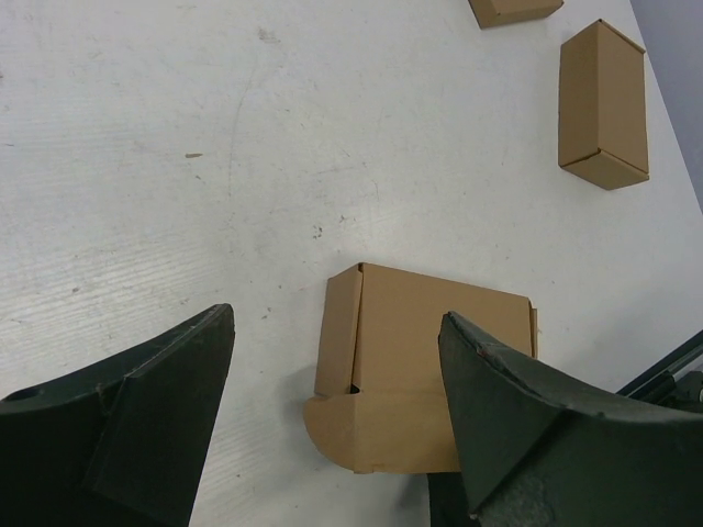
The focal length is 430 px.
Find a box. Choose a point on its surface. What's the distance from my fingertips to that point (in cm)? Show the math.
Where the fingertips would meet: at (334, 318), depth ≈ 14.9 cm
Box: at (377, 414), depth ≈ 27.5 cm
Ahead = object depth − fingertip depth = 27.5 − 14.9 = 12.6 cm
Right of the fingertips ≈ 2.3 cm
Down from the fingertips ≈ 7.6 cm
Straight-line distance = √(ahead² + right² + down²) = √(12.6² + 2.3² + 7.6²) = 14.9 cm
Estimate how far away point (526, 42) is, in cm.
52.9
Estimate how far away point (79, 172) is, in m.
0.29
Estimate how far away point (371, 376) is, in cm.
29.0
